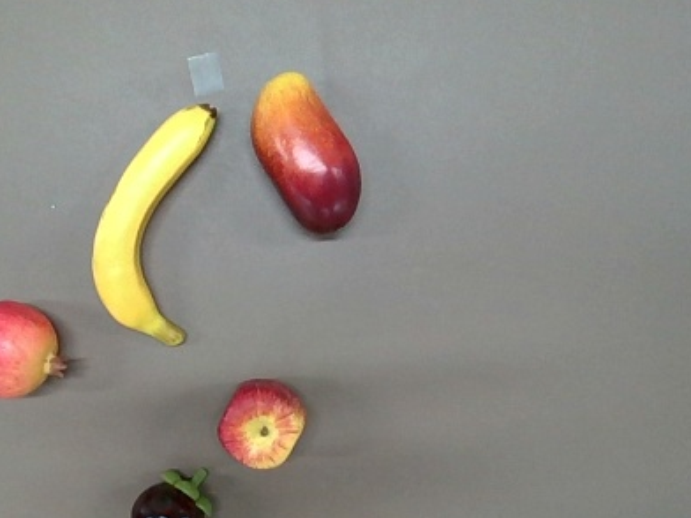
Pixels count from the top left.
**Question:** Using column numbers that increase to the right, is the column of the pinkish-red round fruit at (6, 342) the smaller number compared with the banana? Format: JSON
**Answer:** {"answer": "yes"}

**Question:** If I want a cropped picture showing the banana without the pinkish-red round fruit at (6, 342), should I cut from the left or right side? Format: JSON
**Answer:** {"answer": "left"}

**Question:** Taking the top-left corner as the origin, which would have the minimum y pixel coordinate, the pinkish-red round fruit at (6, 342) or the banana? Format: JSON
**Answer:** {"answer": "the banana"}

